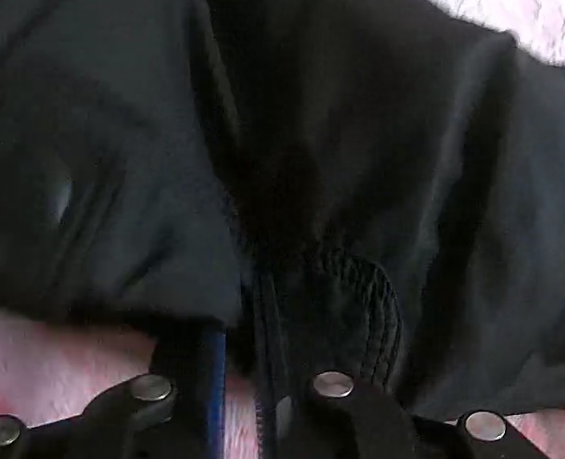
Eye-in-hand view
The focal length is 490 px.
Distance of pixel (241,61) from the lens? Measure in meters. ~0.140 m
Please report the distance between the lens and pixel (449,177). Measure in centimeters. ~13.6 cm
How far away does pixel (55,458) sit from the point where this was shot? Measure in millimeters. ~64 mm
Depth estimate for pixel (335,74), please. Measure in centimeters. ~13.5 cm
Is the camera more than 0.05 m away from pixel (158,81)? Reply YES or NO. YES
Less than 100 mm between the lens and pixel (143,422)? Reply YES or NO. YES
